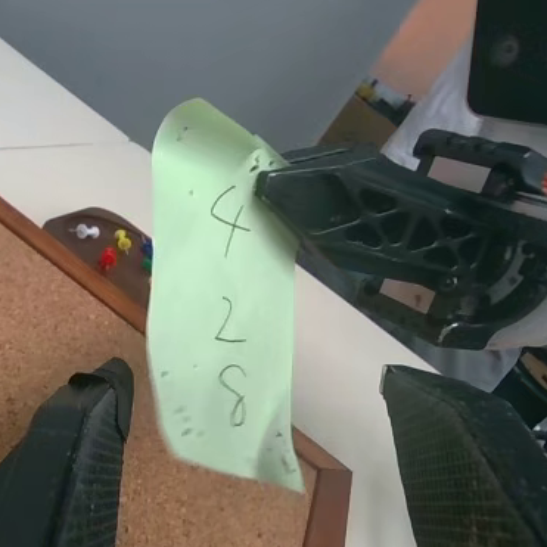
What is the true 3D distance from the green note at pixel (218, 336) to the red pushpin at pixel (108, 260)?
201 mm.
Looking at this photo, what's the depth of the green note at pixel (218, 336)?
122 mm.
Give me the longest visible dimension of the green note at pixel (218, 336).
75 mm.
